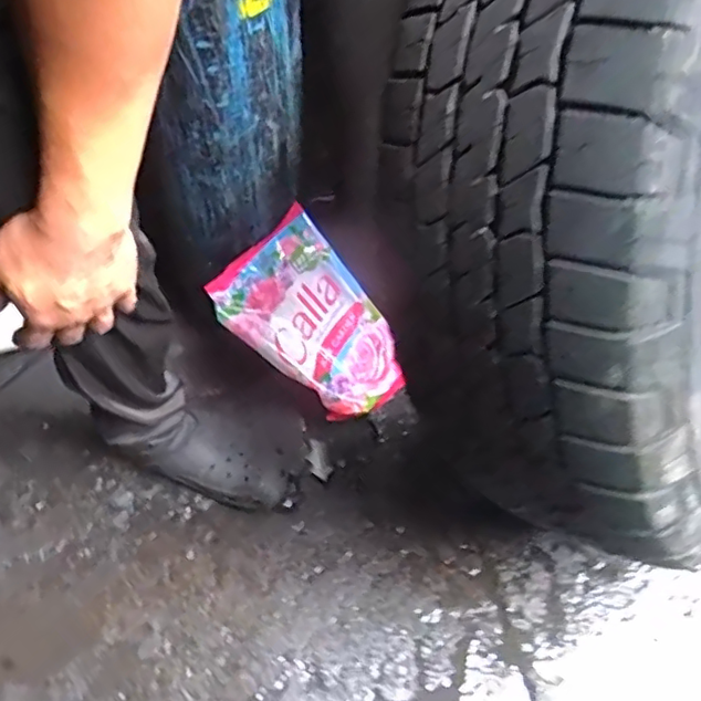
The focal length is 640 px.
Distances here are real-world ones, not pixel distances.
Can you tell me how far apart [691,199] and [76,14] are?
35.9 cm

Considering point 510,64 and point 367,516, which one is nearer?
point 510,64

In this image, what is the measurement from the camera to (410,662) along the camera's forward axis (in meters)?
0.79

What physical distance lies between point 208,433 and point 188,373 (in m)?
0.12

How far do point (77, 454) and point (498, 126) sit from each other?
768mm

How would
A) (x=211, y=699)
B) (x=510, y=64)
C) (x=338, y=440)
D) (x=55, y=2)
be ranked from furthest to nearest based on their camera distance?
(x=338, y=440) → (x=211, y=699) → (x=510, y=64) → (x=55, y=2)

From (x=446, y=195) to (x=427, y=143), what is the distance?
1.69 inches

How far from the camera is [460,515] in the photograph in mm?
882

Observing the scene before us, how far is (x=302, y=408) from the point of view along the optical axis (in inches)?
39.05

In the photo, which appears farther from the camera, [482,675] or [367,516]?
[367,516]

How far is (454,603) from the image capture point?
2.707 ft

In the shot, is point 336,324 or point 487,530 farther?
point 336,324

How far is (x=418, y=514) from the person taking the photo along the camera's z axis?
88.4cm

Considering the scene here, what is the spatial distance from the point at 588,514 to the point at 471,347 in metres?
0.18

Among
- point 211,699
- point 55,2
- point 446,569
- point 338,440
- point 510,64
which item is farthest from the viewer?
point 338,440

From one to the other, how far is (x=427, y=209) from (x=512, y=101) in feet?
0.32

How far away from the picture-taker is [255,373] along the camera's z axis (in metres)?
1.01

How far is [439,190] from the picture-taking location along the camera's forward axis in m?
0.47

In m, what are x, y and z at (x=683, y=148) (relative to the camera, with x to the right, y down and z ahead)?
(0.197, -0.119, 0.381)

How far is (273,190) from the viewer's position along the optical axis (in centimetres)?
83.1

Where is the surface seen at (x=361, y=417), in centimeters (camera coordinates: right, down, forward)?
(1.6, 10.0, 96.4)

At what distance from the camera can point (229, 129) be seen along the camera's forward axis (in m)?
0.73

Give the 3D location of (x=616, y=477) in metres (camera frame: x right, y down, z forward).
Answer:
(0.193, 0.092, 0.469)
